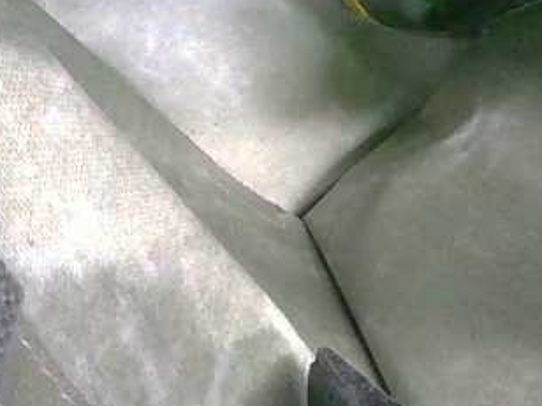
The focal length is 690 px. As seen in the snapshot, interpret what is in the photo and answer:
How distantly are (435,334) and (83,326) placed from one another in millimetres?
160

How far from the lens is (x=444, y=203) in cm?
27.4

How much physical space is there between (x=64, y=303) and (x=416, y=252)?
185mm

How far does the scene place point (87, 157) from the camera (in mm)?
124

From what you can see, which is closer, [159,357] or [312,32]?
[159,357]

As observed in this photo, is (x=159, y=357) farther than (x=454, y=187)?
No

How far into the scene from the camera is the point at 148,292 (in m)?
0.120

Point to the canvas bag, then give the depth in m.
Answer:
(194, 71), 0.331 m

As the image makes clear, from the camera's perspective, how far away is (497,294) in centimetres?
23.4

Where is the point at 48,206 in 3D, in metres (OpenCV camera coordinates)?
(-0.036, 0.001, 0.111)

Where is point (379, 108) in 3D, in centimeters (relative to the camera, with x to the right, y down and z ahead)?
(5.4, -4.7, 35.6)

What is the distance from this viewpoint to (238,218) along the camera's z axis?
285mm

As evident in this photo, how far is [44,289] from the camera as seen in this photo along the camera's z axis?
102 mm

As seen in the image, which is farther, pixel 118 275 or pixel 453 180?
pixel 453 180

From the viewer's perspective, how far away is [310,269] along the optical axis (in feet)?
0.961

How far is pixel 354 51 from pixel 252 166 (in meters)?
0.074

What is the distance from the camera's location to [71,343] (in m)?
0.102

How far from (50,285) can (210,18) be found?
0.798ft
